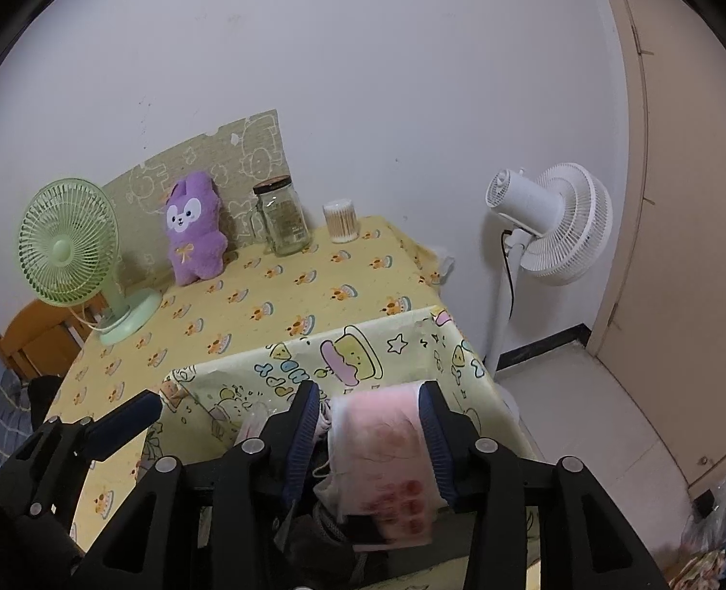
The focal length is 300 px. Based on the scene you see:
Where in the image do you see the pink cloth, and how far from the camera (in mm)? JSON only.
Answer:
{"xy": [385, 465], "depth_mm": 135}

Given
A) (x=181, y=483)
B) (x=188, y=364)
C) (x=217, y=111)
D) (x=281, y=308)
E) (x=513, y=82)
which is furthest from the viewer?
(x=513, y=82)

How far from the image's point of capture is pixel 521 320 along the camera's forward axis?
0.929 meters

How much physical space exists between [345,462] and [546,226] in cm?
58.2

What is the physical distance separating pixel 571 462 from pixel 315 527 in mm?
119

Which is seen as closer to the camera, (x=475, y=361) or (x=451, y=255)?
(x=475, y=361)

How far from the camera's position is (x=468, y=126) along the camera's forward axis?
0.568m

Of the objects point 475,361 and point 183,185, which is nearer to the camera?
point 475,361

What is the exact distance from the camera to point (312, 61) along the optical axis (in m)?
0.449

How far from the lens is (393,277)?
1.328 feet

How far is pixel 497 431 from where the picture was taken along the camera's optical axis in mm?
112

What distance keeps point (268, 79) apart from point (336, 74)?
13.3cm

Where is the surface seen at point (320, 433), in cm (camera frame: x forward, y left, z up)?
(16.9, 2.7, -8.5)

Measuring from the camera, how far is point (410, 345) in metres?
0.186

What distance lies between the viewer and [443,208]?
669 millimetres

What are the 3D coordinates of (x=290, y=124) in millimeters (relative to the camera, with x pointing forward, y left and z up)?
(514, 144, 344)

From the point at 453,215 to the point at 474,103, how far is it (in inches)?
11.25

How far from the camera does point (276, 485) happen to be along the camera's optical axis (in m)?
0.064
